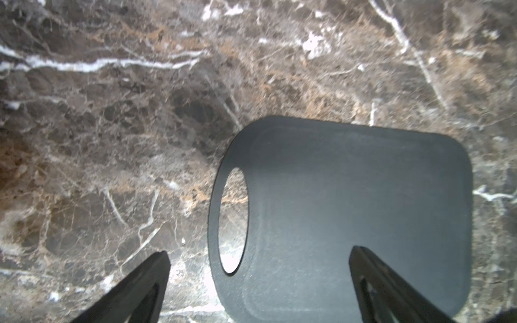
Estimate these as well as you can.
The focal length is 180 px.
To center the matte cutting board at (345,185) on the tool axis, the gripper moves 0.10 m right and 0.03 m down.
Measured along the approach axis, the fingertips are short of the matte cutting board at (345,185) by 0.11 m.
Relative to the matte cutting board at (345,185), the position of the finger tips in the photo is lower.
